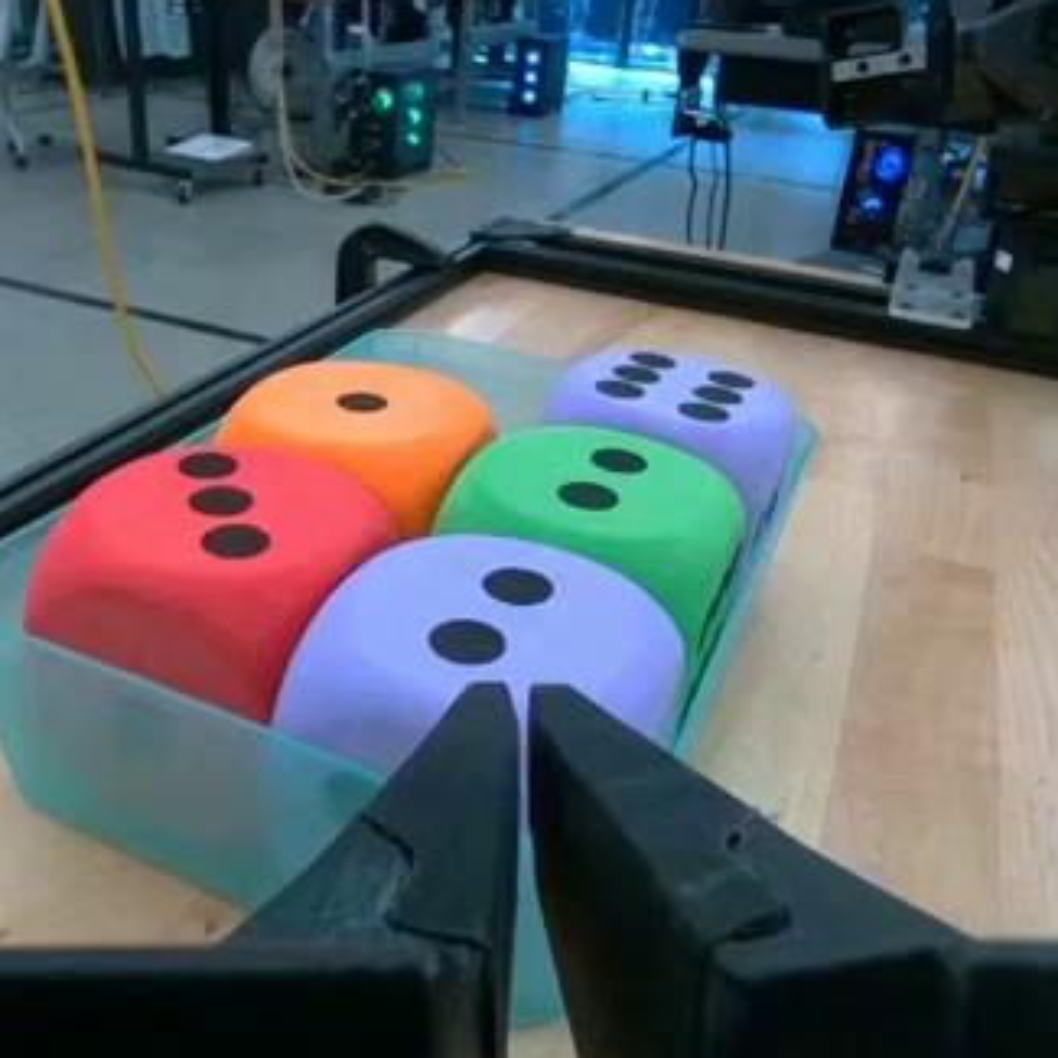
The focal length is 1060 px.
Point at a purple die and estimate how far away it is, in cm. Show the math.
Pixel: (685, 398)
Edge pixels: (579, 362), (782, 464)
Span in pixels = sqrt((782 - 579)^2 + (464 - 362)^2) = 227 px
True span ≈ 7.9 cm
Depth = focal length * true span / span in pixels = 1060 * 7.9 / 227 = 36.9 cm
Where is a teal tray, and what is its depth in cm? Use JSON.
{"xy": [164, 773], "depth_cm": 25.6}
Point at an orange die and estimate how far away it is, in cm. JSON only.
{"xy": [382, 421], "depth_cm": 33.5}
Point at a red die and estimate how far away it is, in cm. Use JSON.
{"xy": [200, 551], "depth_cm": 26.5}
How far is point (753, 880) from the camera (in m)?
0.065
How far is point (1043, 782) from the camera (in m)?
0.327
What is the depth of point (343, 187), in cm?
483.0
